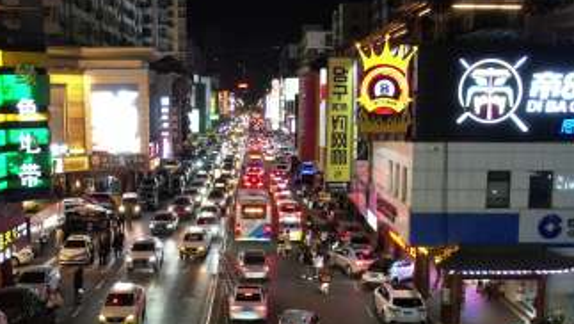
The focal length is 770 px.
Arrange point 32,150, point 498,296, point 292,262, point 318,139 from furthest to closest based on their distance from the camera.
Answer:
point 318,139 > point 292,262 > point 498,296 > point 32,150

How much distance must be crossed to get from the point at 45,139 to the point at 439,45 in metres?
15.4

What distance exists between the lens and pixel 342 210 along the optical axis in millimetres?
63547

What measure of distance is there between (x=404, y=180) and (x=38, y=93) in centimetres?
1589

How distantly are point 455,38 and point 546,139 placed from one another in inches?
216

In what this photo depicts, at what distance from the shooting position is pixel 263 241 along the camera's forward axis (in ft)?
161

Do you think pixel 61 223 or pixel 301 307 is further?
pixel 61 223

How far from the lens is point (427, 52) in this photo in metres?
30.8

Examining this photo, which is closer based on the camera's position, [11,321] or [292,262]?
[11,321]

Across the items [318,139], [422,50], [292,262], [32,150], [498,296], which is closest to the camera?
[32,150]

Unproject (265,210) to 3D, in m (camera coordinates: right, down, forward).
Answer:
(-1.35, 3.08, 47.89)

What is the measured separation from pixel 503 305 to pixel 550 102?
967 cm

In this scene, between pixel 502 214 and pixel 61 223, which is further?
pixel 61 223

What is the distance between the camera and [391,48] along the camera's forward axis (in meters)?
32.1

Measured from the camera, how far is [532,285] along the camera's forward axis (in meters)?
32.8

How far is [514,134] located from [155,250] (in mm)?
21283

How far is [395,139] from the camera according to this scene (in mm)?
35082

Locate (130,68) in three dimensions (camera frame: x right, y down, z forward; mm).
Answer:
(-15113, -8923, 74544)

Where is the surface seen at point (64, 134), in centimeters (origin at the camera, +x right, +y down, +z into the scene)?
(-2079, -255, 7145)

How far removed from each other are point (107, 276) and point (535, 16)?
27564 mm

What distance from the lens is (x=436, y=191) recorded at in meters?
31.2

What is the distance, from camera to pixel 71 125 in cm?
7386

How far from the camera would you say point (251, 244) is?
50.6 m
